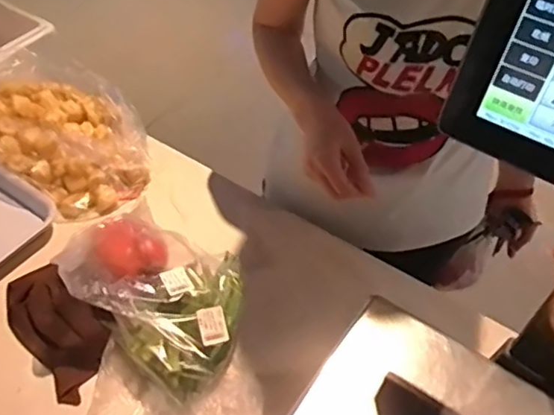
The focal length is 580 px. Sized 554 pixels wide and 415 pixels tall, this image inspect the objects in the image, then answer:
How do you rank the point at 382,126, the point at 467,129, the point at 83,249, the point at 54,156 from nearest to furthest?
1. the point at 467,129
2. the point at 83,249
3. the point at 382,126
4. the point at 54,156

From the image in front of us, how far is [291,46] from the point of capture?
32.58 inches

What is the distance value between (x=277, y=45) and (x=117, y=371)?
0.487 meters

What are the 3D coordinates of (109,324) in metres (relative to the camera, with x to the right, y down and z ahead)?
(-0.204, 0.143, 0.708)

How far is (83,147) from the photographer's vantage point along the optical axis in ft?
2.763

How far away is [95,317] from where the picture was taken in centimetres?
71.4

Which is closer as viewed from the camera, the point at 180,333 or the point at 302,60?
the point at 180,333

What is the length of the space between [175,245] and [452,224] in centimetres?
43.0

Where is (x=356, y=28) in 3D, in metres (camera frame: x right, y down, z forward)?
(0.093, -0.208, 0.674)

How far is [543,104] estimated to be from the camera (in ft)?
1.272

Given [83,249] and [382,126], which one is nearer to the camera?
[83,249]

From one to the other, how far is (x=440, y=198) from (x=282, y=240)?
0.781 feet

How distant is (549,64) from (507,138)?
0.060 meters

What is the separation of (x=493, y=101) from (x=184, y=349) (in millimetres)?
417

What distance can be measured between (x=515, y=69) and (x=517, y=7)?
0.131ft

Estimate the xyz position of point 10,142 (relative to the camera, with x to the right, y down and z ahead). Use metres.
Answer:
(-0.396, -0.096, 0.853)

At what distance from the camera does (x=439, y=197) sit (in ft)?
2.797

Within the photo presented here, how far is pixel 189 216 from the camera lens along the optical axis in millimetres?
873

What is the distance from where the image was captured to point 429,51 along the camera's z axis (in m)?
0.666

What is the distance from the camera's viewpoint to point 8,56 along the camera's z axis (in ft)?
3.094

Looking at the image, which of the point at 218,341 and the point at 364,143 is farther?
the point at 364,143

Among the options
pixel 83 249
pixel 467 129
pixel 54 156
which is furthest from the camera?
pixel 54 156

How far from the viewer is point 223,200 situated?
88.4 centimetres
